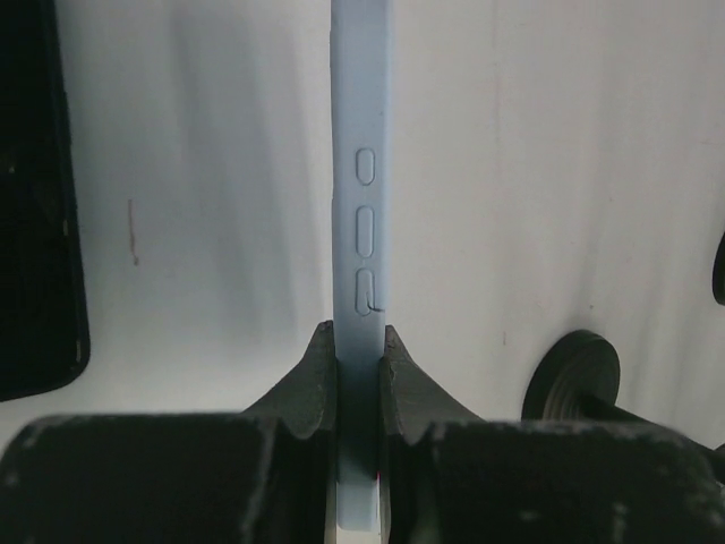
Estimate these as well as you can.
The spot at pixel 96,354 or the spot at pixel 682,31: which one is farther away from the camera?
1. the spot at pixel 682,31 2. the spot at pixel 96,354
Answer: 1
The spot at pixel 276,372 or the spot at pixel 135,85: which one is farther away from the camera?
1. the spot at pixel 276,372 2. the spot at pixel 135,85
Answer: 1
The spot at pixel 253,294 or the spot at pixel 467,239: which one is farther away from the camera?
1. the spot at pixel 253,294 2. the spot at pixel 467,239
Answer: 2
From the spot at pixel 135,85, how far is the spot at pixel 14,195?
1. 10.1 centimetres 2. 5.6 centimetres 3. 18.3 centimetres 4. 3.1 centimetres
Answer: 2
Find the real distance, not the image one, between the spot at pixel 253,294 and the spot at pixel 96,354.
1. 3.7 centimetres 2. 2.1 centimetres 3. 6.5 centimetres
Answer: 3
